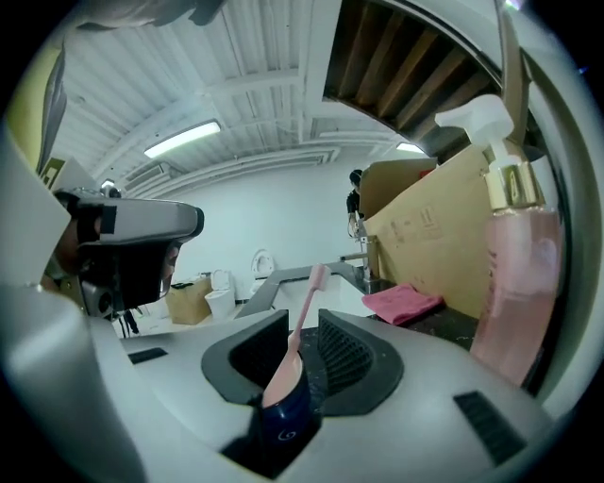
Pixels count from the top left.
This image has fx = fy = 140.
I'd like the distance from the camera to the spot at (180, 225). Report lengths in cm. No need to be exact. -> 8
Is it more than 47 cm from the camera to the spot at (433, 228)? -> No
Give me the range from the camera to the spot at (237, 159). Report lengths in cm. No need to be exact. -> 210
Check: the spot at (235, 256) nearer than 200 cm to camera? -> No
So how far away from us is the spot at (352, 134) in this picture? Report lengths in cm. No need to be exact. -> 190
